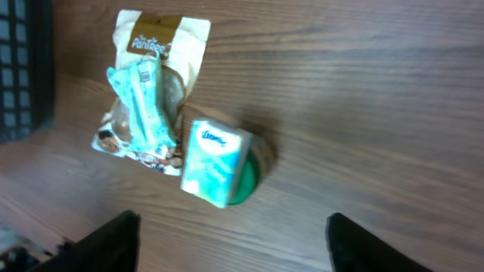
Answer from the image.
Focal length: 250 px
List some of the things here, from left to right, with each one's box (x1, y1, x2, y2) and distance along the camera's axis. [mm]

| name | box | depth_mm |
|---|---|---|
| black plastic basket | [0, 0, 54, 144] | 426 |
| plastic snack bag | [92, 10, 210, 175] | 323 |
| light blue packet | [107, 55, 176, 152] | 316 |
| light blue packet | [182, 119, 252, 209] | 221 |
| green lidded jar | [228, 134, 275, 206] | 269 |

